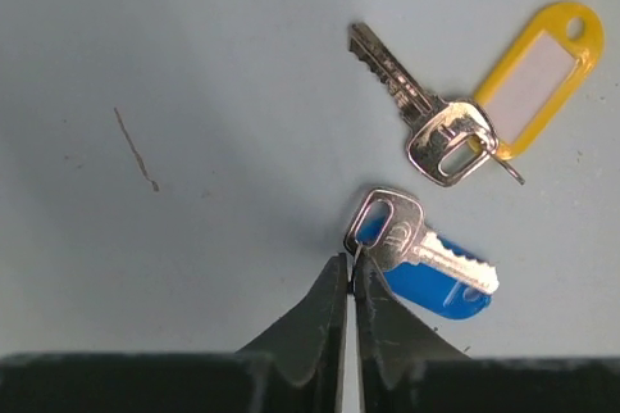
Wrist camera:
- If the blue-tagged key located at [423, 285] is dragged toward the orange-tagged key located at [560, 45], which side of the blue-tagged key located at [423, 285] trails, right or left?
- left
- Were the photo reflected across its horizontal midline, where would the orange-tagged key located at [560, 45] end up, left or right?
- right
